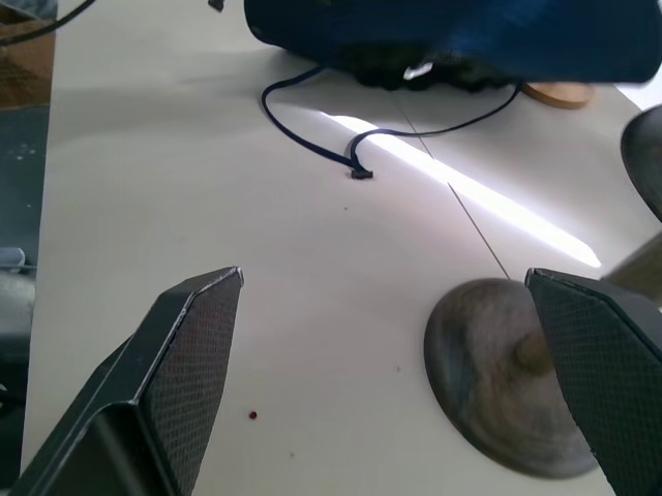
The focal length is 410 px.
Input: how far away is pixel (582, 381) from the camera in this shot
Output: 7.9 cm from the camera.
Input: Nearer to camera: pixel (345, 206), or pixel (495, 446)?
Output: Closer: pixel (495, 446)
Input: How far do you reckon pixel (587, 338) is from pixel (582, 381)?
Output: Somewhere around 0.9 cm.
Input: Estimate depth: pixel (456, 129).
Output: Depth: 49.6 cm.
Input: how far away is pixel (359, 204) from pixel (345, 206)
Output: Straight line: 1.5 cm.
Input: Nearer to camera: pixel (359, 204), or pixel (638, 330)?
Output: The nearer one is pixel (638, 330).
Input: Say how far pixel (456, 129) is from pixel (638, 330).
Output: Roughly 47.2 cm in a straight line.
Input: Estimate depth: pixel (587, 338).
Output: I'd say 7.8 cm.
